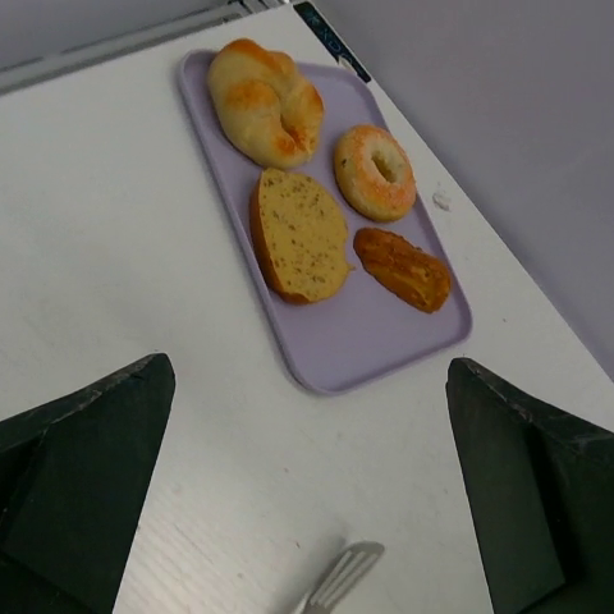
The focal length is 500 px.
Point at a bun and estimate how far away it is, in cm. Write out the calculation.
Location: (267, 108)
Edge pixels: (220, 50), (308, 159)
Size in pixels = sqrt((308 - 220)**2 + (159 - 50)**2) = 140 px
Physical size ~ 10.9 cm
Distance from the camera = focal length * physical size / size in pixels = 500 * 10.9 / 140 = 38.9 cm
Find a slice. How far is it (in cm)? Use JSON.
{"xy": [299, 233], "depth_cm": 38.5}
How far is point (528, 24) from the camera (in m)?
0.47
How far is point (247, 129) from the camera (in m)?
0.39
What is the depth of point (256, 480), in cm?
32.5
